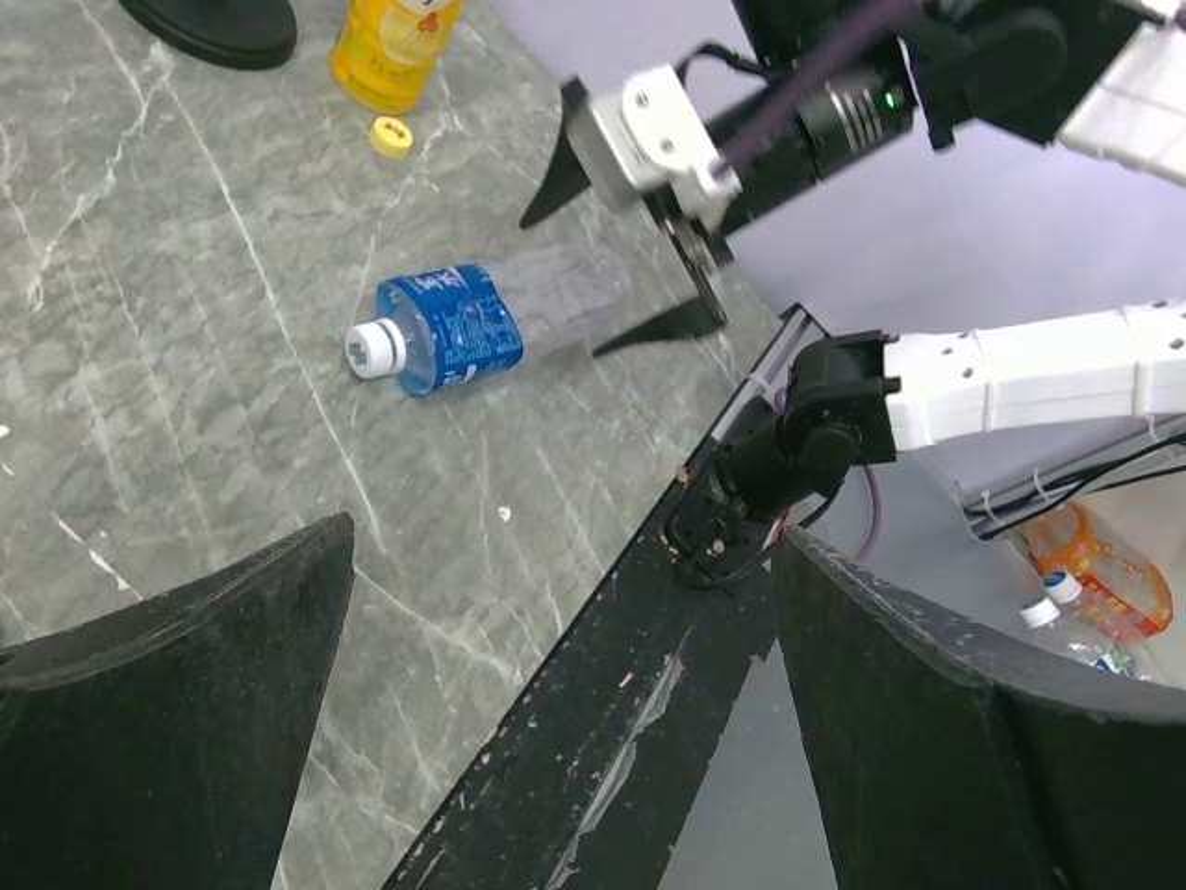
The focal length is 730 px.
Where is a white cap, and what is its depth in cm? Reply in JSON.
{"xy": [377, 347], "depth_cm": 41.1}
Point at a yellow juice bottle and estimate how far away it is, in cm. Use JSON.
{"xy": [393, 41], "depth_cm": 49.6}
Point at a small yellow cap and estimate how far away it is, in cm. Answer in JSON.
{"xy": [390, 130], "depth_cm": 52.9}
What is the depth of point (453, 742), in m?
0.35
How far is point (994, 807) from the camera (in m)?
0.07
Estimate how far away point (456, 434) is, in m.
0.44
